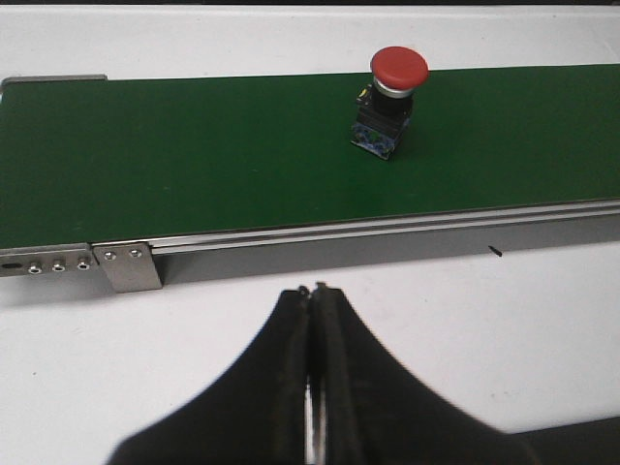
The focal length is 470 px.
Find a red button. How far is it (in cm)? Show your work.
Location: (399, 67)
Endpoints: (371, 68), (427, 68)
Apparent span = 427 − 371 = 56 px
Physical span ≈ 3.6 cm
Depth = focal length × physical span ÷ apparent span = 470 × 3.6 ÷ 56 = 30.2 cm
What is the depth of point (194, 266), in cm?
37.4
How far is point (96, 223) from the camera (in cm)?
30.9
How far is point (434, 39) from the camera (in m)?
0.563
